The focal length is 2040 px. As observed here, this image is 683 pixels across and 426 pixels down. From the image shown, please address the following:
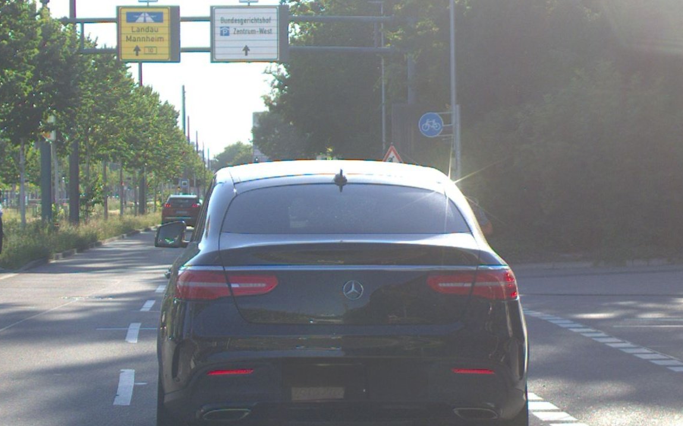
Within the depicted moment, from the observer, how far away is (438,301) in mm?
9974

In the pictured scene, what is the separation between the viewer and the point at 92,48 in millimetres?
61177

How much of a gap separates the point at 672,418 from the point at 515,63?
37.4 meters

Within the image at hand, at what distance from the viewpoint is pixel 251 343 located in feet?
32.6

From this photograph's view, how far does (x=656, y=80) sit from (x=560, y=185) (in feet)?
10.6

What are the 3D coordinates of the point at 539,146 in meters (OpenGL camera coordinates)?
(4.35, 1.46, -44.81)

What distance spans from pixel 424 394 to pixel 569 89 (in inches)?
1613

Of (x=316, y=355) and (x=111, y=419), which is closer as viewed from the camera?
(x=316, y=355)

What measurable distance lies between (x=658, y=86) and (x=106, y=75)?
2551cm

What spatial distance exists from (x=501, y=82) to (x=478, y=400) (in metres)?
41.8

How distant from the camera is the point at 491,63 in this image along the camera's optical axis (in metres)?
51.0

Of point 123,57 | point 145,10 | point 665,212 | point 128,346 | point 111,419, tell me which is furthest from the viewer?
point 123,57

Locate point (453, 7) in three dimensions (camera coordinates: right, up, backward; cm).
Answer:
(294, 539, -5363)

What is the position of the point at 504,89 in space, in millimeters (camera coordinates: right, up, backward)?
(4119, 3096, -51521)

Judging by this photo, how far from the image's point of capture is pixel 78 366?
59.7ft

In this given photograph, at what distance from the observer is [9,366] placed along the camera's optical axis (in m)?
18.0

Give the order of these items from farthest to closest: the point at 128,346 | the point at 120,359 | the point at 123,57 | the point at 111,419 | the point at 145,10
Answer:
the point at 123,57 > the point at 145,10 > the point at 128,346 > the point at 120,359 > the point at 111,419

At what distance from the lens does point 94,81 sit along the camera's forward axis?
65.3 meters

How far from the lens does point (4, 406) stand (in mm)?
14716

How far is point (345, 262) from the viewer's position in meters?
9.91

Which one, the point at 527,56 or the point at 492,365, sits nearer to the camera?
the point at 492,365

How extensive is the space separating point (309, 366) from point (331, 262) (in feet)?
1.69

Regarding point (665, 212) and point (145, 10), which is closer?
point (665, 212)
